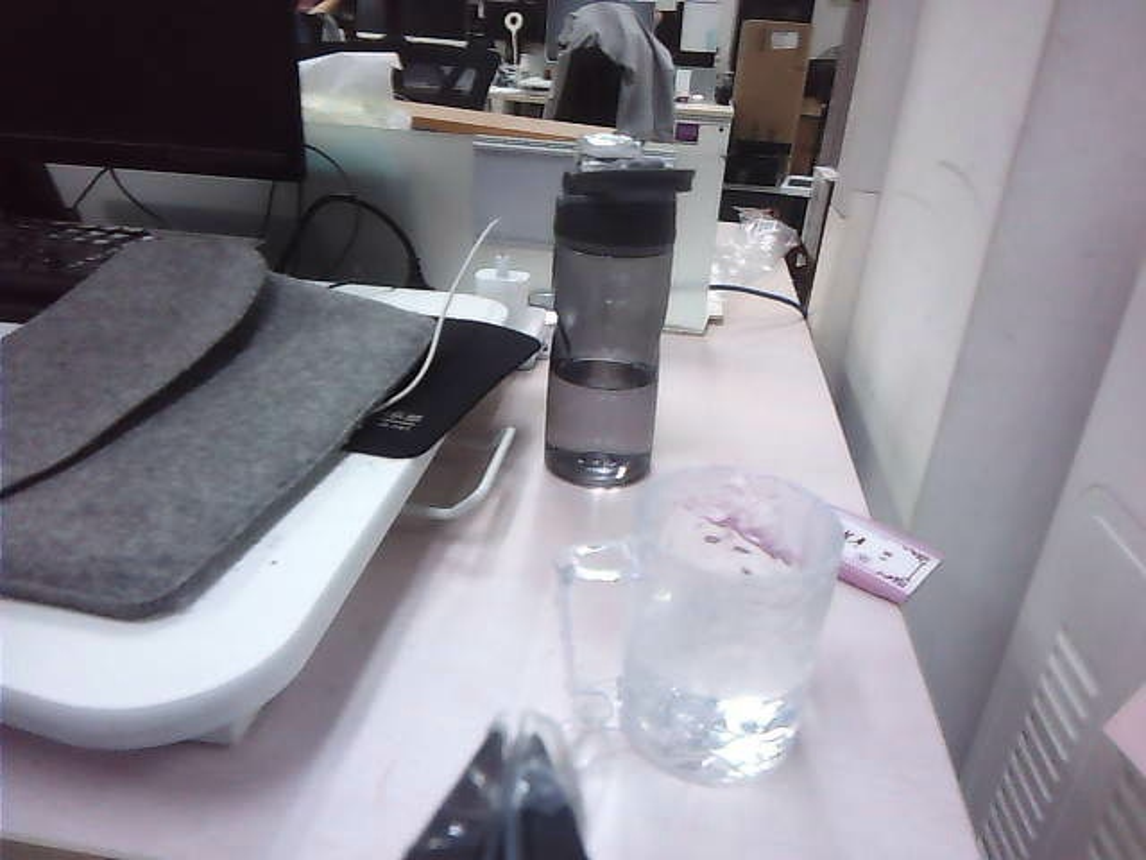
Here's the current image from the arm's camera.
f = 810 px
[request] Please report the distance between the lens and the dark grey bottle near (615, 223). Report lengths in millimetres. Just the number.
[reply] 440
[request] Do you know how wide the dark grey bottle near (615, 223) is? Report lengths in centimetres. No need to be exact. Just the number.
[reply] 6
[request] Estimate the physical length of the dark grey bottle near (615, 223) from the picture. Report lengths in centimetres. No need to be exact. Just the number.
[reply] 20
